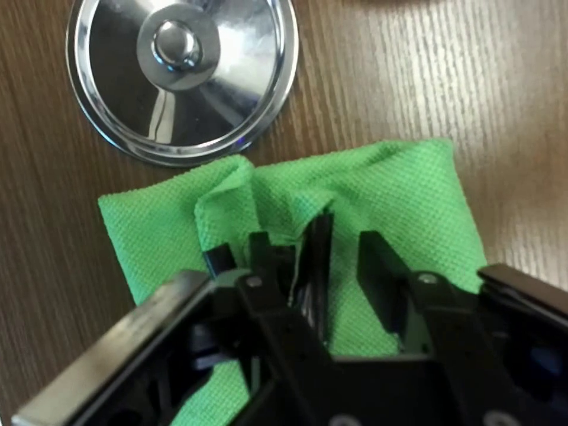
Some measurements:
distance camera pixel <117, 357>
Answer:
around 9.0 cm
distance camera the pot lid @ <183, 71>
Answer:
around 18.5 cm
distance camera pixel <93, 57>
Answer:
around 18.5 cm
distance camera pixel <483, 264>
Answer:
around 17.2 cm
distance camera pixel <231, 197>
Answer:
around 17.5 cm
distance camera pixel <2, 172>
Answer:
around 19.7 cm
